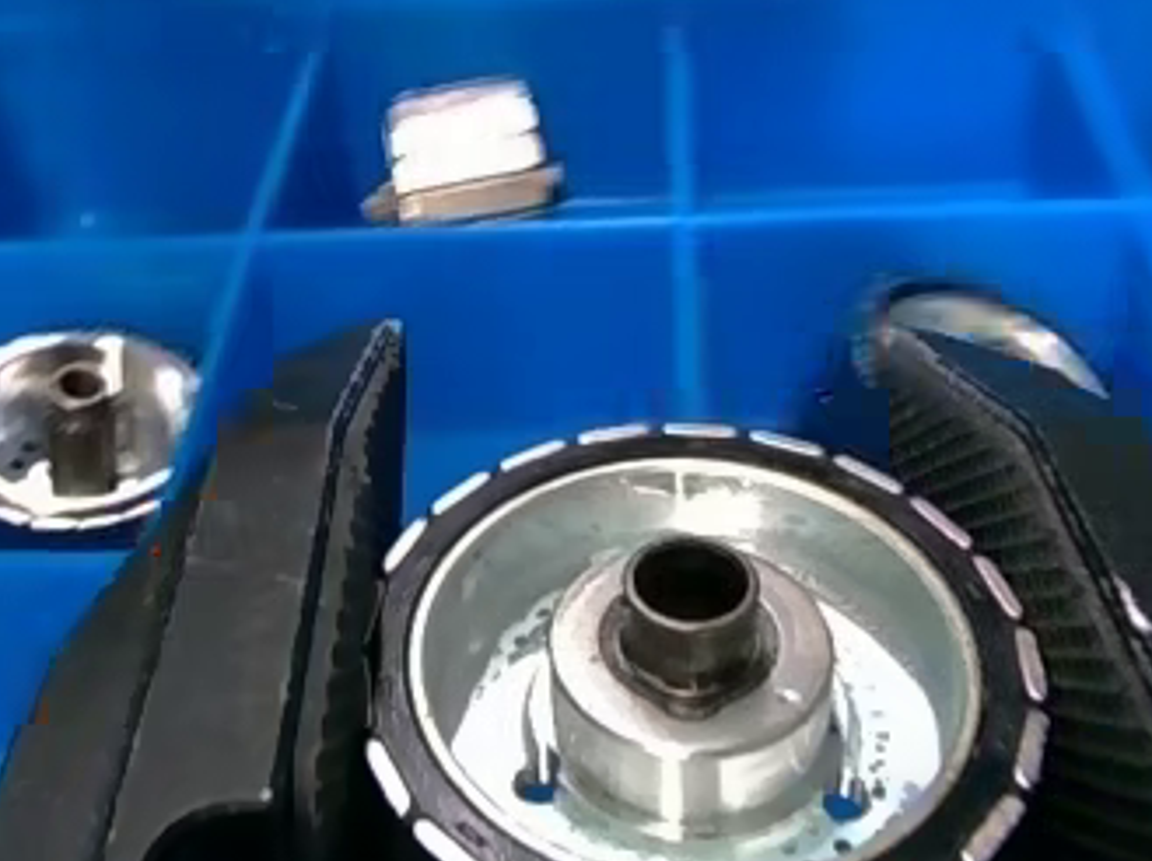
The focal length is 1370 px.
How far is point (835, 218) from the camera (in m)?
0.16
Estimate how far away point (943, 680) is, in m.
0.07
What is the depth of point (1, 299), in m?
0.17
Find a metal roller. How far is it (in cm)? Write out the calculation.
Pixel: (712, 726)
Edge pixels: (372, 743), (1045, 743)
Apparent size = 1045 - 372 = 673 px
Actual size ≈ 3.3 cm
Distance = focal length × actual size / apparent size = 1370 × 3.3 / 673 = 6.7 cm
